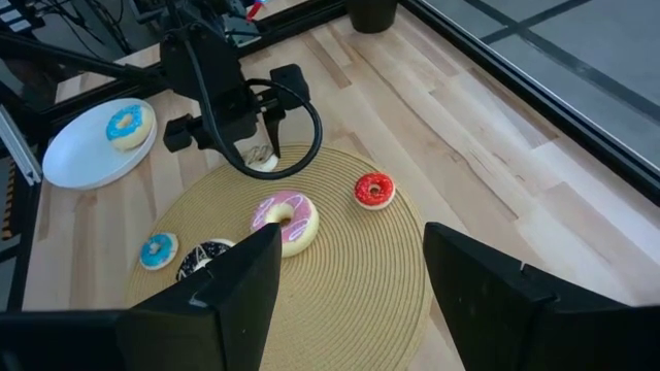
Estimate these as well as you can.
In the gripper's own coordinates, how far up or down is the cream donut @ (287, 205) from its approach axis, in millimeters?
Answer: down: 112 millimeters
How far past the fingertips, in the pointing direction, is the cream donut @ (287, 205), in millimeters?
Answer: 273 millimeters
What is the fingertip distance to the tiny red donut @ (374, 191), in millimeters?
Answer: 304 millimeters
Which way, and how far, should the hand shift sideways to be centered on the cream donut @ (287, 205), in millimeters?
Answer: left: 61 millimeters
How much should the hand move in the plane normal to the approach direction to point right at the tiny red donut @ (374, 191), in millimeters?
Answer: right: 45 millimeters, down: 97 millimeters
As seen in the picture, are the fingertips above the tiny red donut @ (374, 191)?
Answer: no
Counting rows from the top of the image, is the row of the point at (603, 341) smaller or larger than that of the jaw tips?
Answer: larger
